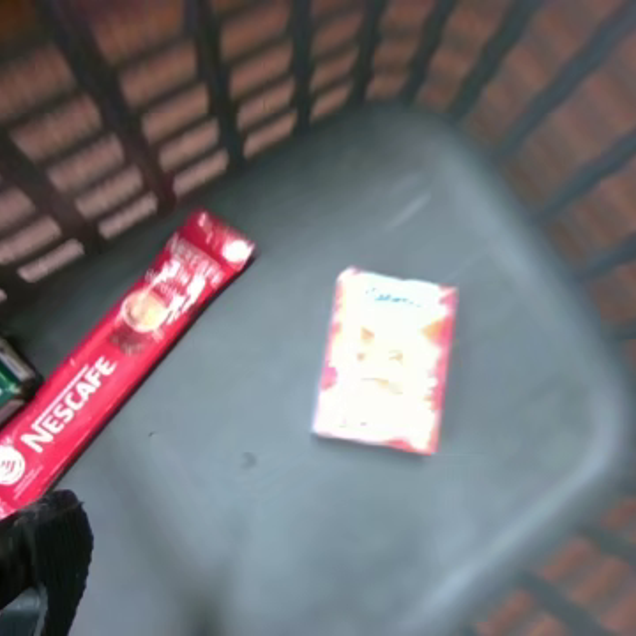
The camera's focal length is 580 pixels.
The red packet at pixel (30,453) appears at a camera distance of 0.231 meters.
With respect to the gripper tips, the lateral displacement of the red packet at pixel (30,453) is 0.139 meters left.
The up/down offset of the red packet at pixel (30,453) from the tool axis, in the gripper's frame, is 0.078 meters down.
